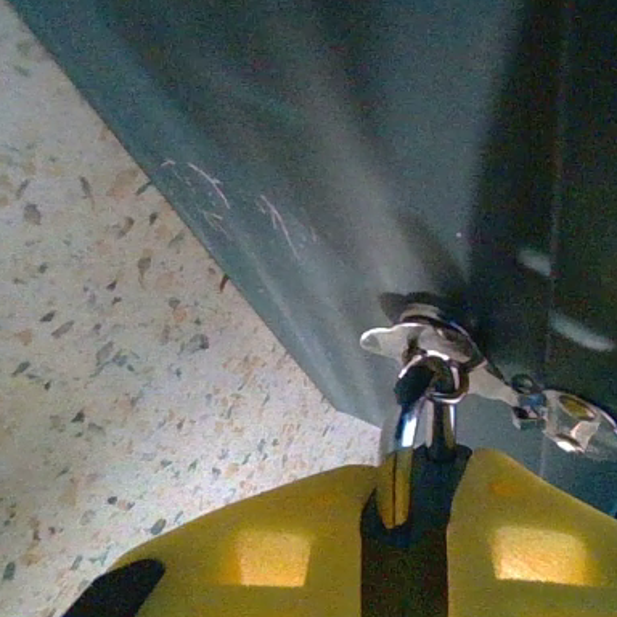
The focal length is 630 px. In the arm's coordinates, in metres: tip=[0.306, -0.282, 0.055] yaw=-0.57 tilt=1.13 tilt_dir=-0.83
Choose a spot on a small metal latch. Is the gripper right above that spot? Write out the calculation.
Small metal latch: pixel (579, 426)
Spot straight below the gripper: (175, 389)
Offset right in the picture ≈ 0.018 m
Offset up in the picture ≈ 0.007 m, after correcting for the viewing angle (in raw pixels, the point is below the landing spot)
Picture right, in the arm's axes = (cos(yaw), sin(yaw)) = (cos(-0.57), sin(-0.57)) = (0.842, -0.540)
Picture up, in the arm's axes = (-sin(yaw), cos(yaw)) = (0.540, 0.842)
Move = offset right × picture right + offset up × picture up = 0.018 × (0.842, -0.540) + 0.007 × (0.540, 0.842) = (0.019, -0.004) m
Target = tip + move = (0.306, -0.282) + (0.019, -0.004) = (0.325, -0.286) m
Length of the move = √(0.019² + (-0.004)²) = 0.019 m
Lined up (within 0.02 m)? 0.019 < 0.02, so yes
